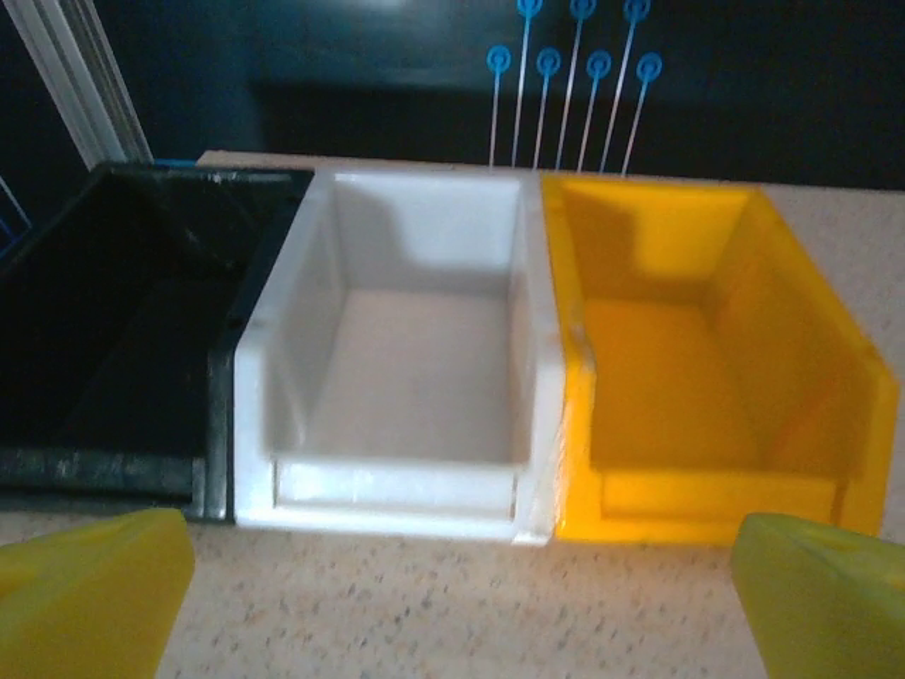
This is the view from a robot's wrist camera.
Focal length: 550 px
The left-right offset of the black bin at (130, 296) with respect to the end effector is 0.193 m left.
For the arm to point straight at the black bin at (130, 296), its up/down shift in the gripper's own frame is 0.050 m down.
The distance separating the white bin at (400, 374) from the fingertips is 0.209 m.
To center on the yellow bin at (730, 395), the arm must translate right.
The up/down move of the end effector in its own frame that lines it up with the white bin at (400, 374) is 0.080 m down.
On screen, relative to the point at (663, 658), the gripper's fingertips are higher.
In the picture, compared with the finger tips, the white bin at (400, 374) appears higher.
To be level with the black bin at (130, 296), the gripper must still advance 0.223 m.
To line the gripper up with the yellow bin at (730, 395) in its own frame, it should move 0.142 m right and 0.085 m down.
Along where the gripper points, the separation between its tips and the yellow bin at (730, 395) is 0.179 m.
